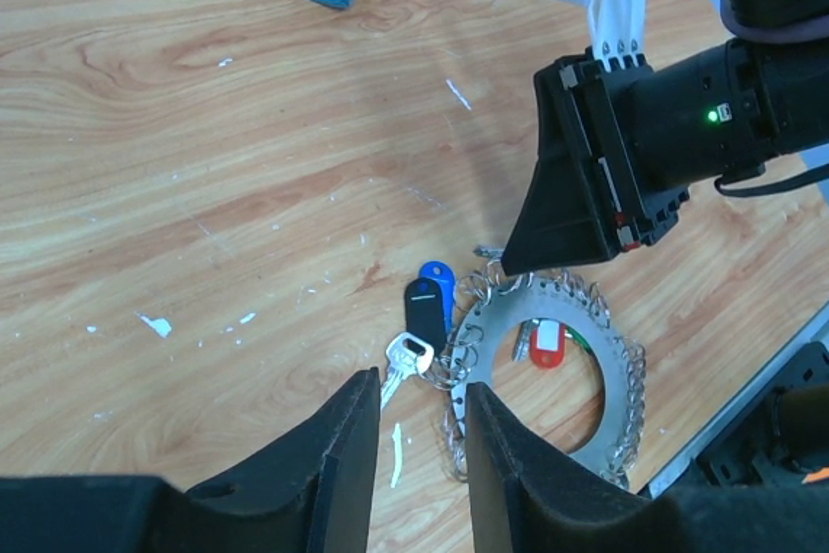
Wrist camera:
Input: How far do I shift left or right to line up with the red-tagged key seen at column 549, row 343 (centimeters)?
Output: right 7.9
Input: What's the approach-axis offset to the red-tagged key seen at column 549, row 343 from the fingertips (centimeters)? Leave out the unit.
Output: 14.2
